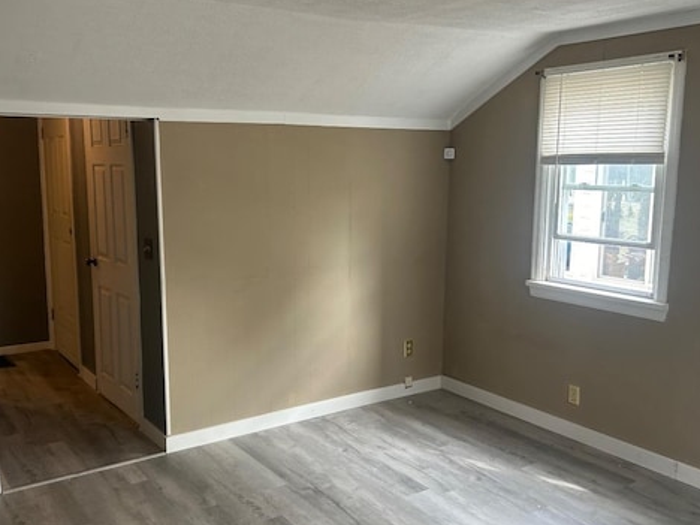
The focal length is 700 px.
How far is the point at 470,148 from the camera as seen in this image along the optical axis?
4770mm

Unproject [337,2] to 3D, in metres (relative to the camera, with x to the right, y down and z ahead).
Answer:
(-0.06, -1.12, 3.04)

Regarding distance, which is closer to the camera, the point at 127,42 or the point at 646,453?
the point at 127,42

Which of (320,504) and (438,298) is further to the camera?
(438,298)

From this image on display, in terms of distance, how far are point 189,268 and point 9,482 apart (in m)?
1.44

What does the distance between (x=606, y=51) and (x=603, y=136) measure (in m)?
0.45

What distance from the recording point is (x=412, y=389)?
197 inches

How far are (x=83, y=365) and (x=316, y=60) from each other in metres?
3.02

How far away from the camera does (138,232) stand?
4078mm

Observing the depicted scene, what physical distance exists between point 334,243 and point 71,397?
216 cm

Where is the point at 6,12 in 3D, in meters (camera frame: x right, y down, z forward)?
(-1.34, -0.97, 2.72)

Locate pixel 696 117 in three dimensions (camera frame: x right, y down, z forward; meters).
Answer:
(1.69, -0.71, 3.47)

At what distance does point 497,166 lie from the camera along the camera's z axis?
457 cm

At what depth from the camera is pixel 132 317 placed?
4244 mm

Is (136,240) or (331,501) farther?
(136,240)

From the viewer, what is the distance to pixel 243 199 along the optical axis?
13.4 ft

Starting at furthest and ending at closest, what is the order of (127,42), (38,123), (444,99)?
(38,123) → (444,99) → (127,42)

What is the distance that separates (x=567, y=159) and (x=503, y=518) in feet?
6.69

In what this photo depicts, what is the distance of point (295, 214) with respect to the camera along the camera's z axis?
432 centimetres

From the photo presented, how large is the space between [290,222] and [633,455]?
7.80 ft

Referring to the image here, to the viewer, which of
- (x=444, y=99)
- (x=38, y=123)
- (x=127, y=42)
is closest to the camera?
(x=127, y=42)

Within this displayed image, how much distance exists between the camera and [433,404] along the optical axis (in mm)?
4806

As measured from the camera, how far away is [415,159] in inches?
189
